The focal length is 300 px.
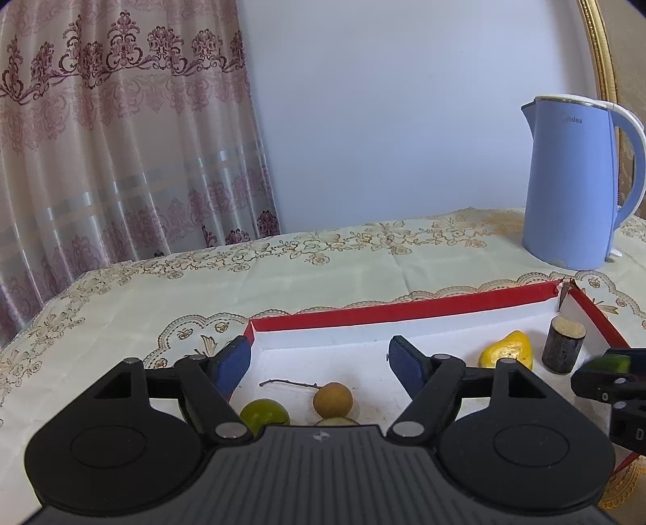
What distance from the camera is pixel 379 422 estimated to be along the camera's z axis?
0.608 ft

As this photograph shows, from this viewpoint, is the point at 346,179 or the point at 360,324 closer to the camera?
the point at 360,324

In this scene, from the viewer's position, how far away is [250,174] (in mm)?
1199

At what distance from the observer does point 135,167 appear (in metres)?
0.737

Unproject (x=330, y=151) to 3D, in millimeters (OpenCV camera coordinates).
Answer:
(36, -440, 1082)

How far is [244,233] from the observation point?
120.0 centimetres

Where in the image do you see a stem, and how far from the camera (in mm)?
(292,383), 231 mm

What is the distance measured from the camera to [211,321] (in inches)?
13.08

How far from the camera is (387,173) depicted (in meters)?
1.048

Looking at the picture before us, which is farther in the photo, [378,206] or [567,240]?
[378,206]

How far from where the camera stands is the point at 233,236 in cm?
117.2

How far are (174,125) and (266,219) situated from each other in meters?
0.584

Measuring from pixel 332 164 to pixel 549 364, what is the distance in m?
1.044

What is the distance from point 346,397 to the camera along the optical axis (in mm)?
190

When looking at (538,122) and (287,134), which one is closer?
(538,122)

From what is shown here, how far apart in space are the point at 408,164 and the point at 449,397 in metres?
1.054

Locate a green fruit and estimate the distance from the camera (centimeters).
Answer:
[265, 414], 17.2 centimeters

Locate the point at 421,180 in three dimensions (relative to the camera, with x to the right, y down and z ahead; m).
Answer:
(0.363, -0.316, 1.018)

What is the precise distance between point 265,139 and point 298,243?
2.757 feet
